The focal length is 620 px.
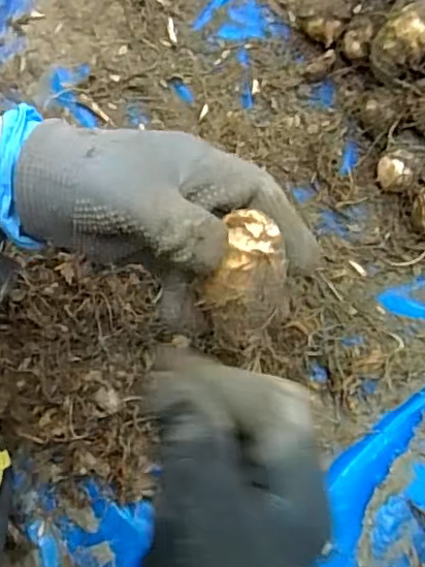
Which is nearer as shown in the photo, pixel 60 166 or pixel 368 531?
pixel 60 166

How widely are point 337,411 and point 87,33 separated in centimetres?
37.6

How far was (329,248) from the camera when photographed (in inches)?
19.32

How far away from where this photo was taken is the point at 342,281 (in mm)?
482

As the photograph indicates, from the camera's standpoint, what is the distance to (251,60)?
1.770 feet

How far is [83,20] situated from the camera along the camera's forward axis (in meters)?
0.535

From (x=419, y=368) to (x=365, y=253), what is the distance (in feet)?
0.309

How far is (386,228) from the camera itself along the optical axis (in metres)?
0.495

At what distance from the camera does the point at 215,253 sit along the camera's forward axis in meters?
0.258

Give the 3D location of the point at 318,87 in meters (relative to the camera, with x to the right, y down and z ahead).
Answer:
(0.087, -0.165, 0.536)

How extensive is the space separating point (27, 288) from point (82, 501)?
0.153 metres

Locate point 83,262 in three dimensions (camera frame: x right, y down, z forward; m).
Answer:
(-0.091, -0.014, 0.423)

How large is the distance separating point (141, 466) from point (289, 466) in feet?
0.710

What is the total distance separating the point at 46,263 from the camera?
0.440 m

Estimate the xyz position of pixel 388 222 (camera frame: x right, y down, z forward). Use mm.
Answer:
(134, -47, 496)

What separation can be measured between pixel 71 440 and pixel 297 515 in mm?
232

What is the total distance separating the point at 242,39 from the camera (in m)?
0.546

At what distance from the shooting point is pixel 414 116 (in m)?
0.479

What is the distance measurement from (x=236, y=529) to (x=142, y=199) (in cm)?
13.8
